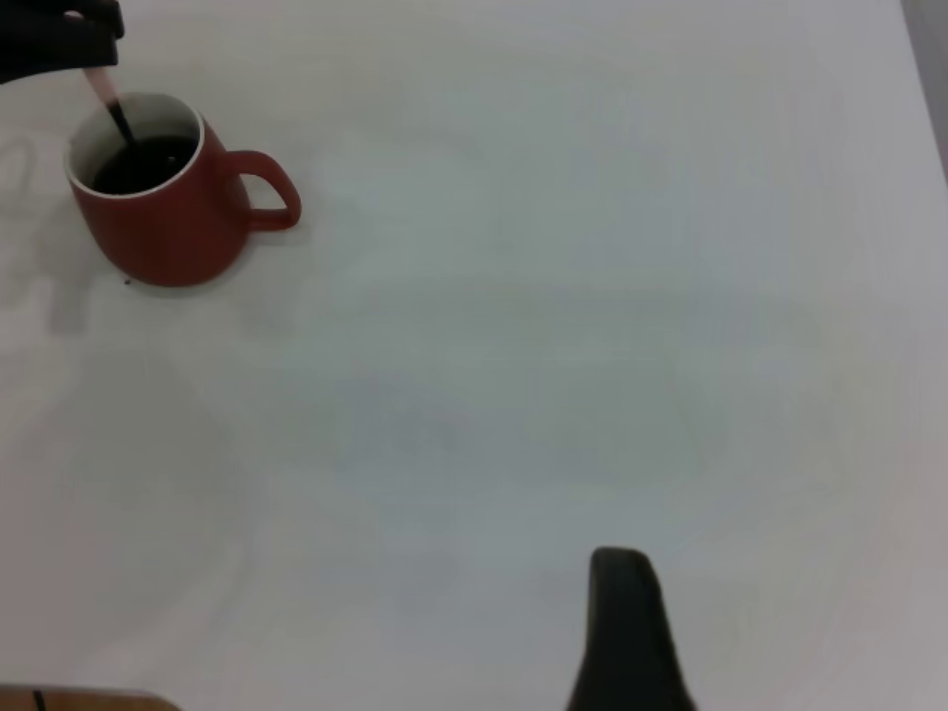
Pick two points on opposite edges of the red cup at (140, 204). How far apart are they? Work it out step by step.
Actual span ≈ 9.2 cm
Edge pixels: (94, 235), (224, 150)
Apparent span = √((224 - 94)² + (235 - 150)²) = 155 px
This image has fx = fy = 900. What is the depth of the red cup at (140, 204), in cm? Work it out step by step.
Distance = focal length × actual span / apparent span = 900 × 9.2 / 155 = 53.4 cm
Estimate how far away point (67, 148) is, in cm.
51.3
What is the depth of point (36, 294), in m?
0.56
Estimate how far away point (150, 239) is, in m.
0.52
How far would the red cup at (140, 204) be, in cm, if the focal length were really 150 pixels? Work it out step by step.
Distance = focal length × actual span / apparent span = 150 × 9.2 / 155 = 8.9 cm
